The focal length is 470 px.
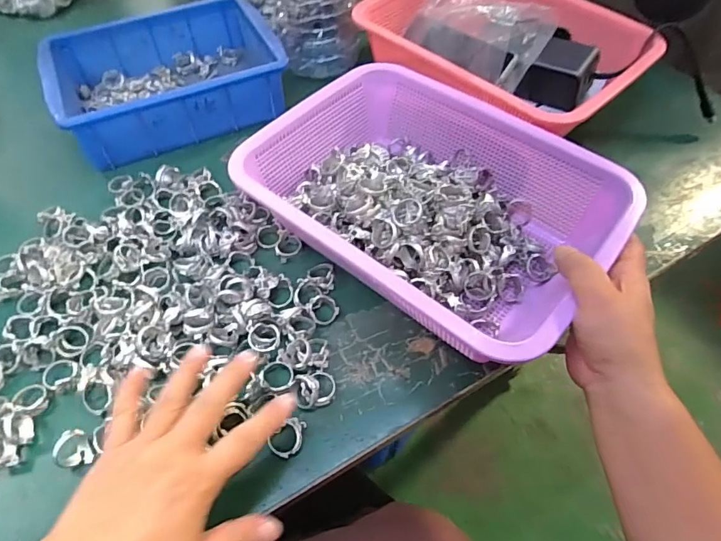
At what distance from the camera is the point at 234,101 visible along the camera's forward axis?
0.515 metres

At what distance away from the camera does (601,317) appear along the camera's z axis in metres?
0.303

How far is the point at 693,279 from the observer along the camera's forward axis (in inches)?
46.86

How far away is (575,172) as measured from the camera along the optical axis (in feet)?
1.365

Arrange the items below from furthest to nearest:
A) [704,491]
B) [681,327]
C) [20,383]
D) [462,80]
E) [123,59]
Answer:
[681,327] → [123,59] → [462,80] → [20,383] → [704,491]

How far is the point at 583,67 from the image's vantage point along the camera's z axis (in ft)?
1.590

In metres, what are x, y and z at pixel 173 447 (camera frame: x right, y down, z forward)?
(-0.109, 0.103, 0.274)

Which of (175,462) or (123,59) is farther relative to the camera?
(123,59)

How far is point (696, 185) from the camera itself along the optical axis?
0.481 meters

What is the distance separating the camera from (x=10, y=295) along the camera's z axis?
0.409 m

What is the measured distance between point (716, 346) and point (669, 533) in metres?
1.130

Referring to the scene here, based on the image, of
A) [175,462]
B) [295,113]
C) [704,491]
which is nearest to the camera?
[175,462]

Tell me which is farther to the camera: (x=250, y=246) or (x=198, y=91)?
(x=198, y=91)

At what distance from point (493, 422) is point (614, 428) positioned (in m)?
0.708

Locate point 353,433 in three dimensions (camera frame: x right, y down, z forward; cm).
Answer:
(-0.5, 12.1, 35.1)

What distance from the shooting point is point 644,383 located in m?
0.296

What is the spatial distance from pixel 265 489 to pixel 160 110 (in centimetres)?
38.2

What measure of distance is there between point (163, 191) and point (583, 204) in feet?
1.316

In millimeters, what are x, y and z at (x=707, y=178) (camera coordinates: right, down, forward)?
(353, -94, 484)

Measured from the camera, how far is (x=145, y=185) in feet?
1.601

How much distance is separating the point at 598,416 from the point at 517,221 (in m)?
0.205

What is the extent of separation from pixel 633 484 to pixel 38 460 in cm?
41.3

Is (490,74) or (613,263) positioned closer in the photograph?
(613,263)
